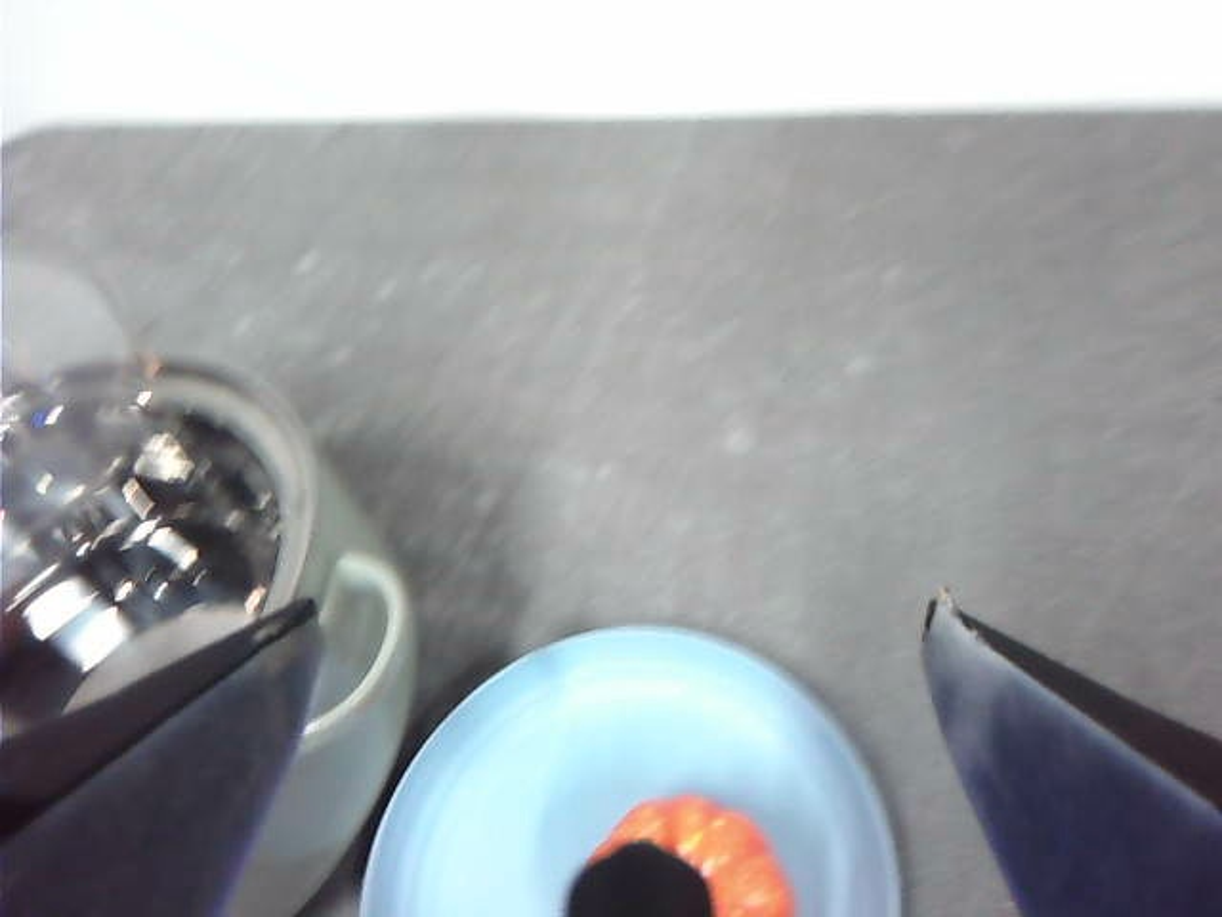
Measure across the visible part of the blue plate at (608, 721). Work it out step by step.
Actual span ≈ 18.3 cm
Opposite edges: (407, 771), (865, 771)
Apparent span = 865 − 407 = 458 px
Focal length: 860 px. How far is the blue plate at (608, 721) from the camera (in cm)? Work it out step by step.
Depth = focal length × actual span / apparent span = 860 × 18.3 / 458 = 34.4 cm
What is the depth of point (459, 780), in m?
0.366
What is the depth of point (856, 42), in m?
0.630
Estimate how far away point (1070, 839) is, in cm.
9.6
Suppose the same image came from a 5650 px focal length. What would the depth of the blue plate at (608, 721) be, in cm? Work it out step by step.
Depth = focal length × actual span / apparent span = 5650 × 18.3 / 458 = 225.8 cm
